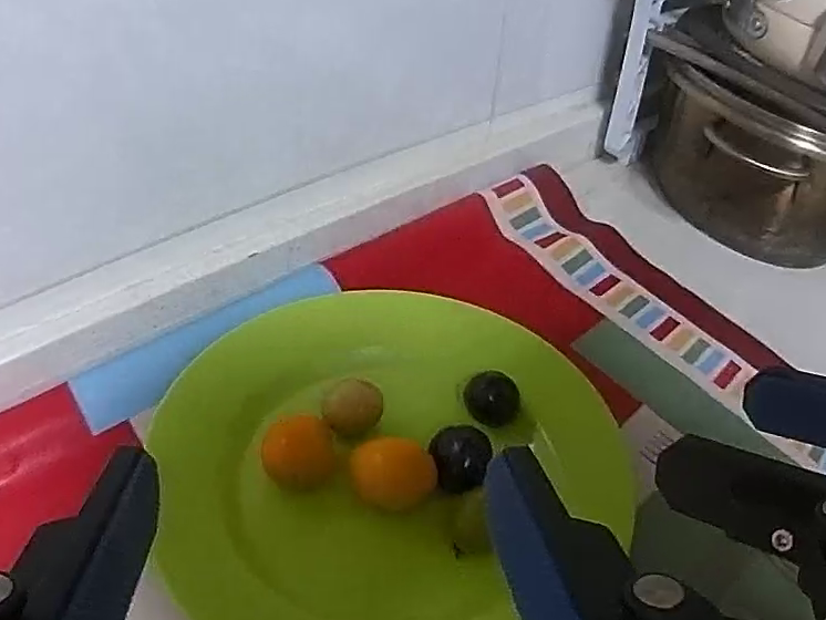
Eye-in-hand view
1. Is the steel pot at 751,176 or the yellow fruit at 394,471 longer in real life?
The steel pot
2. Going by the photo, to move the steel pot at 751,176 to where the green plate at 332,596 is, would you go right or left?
Left
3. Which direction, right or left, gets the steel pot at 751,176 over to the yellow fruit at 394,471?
Left
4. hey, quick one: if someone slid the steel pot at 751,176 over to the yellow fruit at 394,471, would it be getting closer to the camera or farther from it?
Closer
